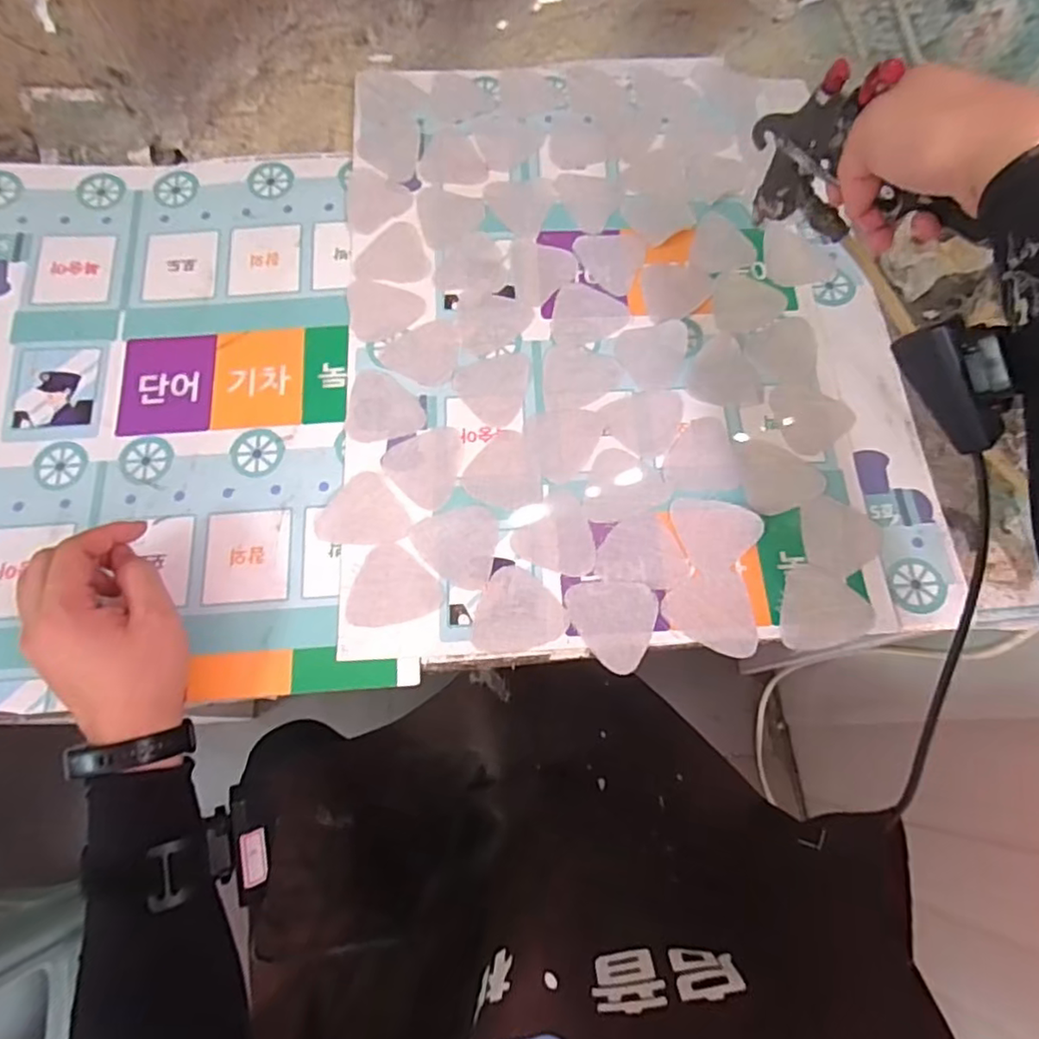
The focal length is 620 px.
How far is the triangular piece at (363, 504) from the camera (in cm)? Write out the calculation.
Edges: (316, 523), (410, 523)
Actual size ≈ 6.9 cm
Size in pixels = 410 - 316 = 94 px
Depth = focal length · actual size / size in pixels = 620 · 6.9 / 94 = 45.5 cm
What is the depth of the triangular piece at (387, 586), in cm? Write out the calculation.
Edges: (348, 595), (441, 594)
Actual size ≈ 6.5 cm
Size in pixels = √((441 - 348)² + (595 - 594)²) = 93 px
Depth = focal length · actual size / size in pixels = 620 · 6.5 / 93 = 43.3 cm
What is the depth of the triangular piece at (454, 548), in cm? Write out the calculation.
Edges: (409, 537), (498, 537)
Actual size ≈ 6.3 cm
Size in pixels = 498 - 409 = 89 px
Depth = focal length · actual size / size in pixels = 620 · 6.3 / 89 = 43.9 cm
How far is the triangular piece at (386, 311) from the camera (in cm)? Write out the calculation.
Edges: (349, 307), (425, 307)
Actual size ≈ 6.2 cm
Size in pixels = 425 - 349 = 76 px
Depth = focal length · actual size / size in pixels = 620 · 6.2 / 76 = 50.6 cm
